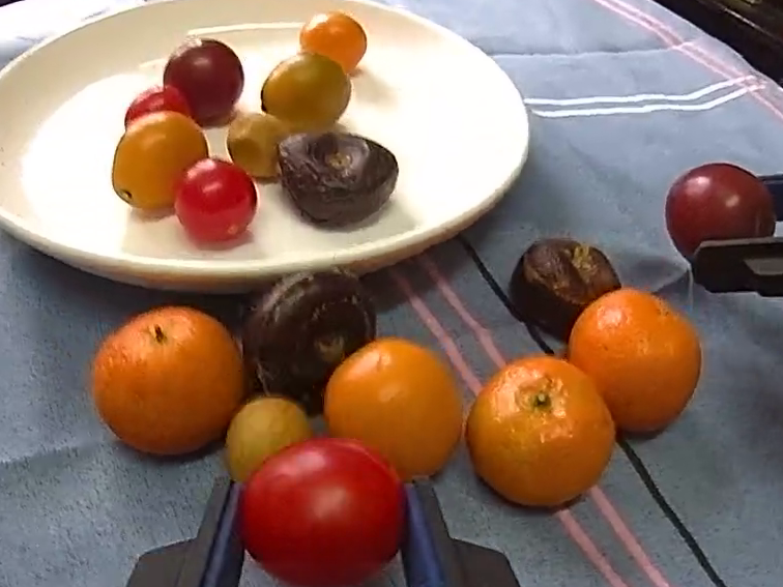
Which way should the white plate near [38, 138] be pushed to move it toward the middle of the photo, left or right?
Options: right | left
right
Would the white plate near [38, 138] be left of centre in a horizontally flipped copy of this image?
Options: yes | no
no
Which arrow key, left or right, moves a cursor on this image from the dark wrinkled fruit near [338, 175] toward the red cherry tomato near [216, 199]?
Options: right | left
left
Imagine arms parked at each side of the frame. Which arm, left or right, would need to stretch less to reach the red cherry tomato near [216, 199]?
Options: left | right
left
